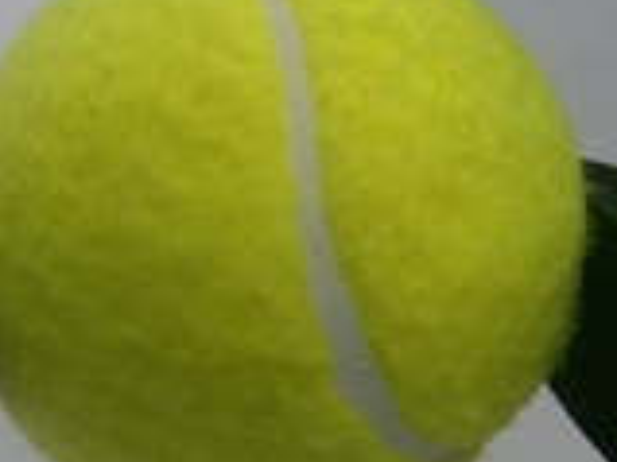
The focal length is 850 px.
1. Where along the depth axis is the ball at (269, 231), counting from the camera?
0.058 m
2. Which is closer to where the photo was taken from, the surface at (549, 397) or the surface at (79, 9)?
the surface at (79, 9)
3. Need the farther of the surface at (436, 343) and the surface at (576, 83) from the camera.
the surface at (576, 83)
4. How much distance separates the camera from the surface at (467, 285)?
0.063 m
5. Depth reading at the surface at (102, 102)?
0.061 m
